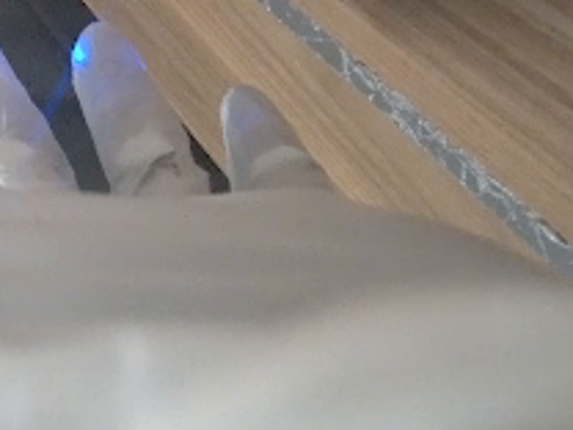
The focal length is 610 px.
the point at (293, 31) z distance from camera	0.296 m
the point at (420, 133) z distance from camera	0.266 m
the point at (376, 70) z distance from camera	0.263 m
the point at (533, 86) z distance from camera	0.207 m
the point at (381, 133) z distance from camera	0.289 m
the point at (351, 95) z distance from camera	0.290 m
